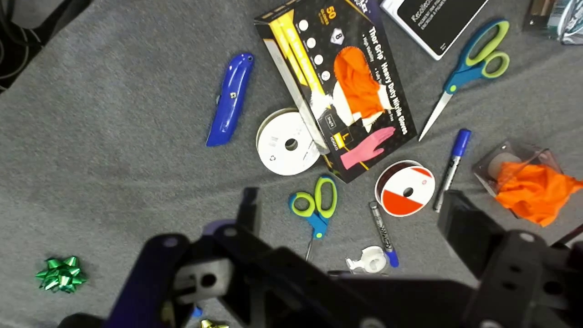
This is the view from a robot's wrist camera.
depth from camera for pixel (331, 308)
2.9 inches

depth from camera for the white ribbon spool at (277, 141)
19.2 inches

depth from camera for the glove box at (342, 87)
16.5 inches

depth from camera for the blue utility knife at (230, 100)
17.9 inches

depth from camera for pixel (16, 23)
14.8 inches

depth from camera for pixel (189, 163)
19.5 inches

